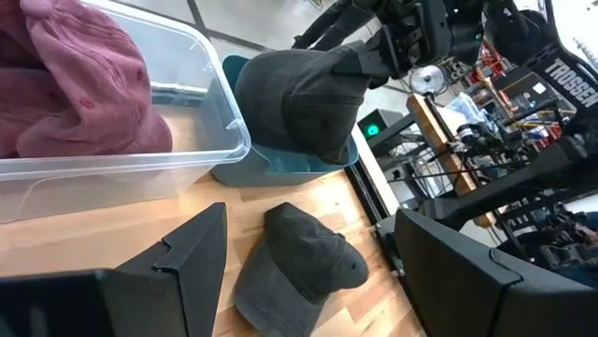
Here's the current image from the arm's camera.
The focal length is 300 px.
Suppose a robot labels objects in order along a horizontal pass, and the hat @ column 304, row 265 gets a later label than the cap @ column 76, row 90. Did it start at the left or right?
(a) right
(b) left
b
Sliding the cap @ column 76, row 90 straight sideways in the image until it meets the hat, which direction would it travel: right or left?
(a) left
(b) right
b
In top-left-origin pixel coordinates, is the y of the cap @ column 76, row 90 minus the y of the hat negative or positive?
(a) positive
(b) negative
b
